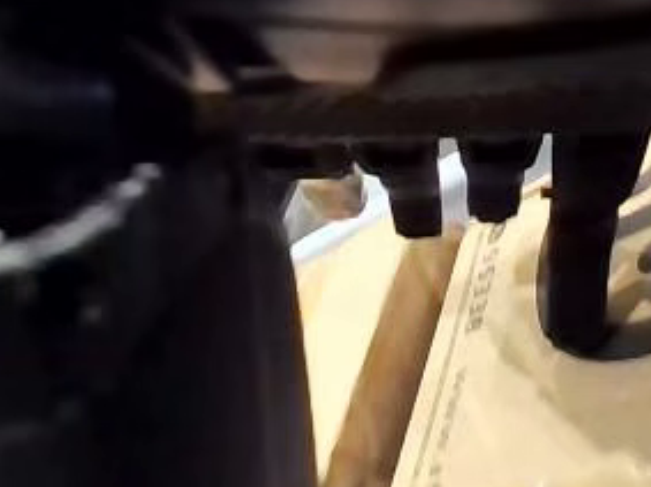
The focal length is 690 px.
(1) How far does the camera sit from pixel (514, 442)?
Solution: 13.4 centimeters
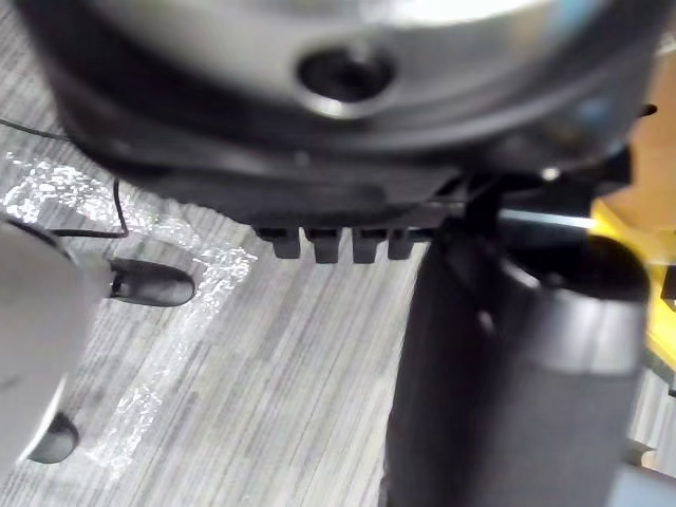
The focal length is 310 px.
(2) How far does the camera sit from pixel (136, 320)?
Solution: 52.9 centimeters
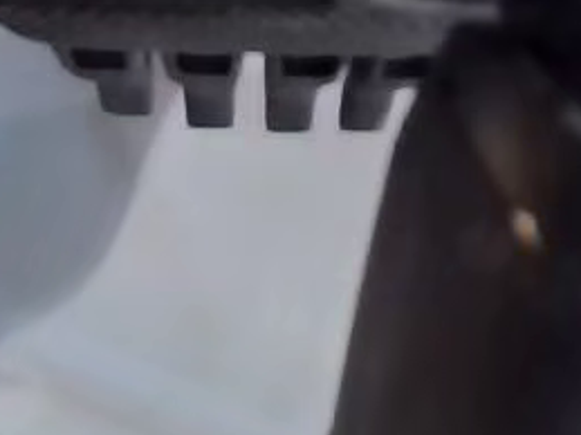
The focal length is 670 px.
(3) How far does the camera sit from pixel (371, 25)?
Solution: 6.8 centimeters
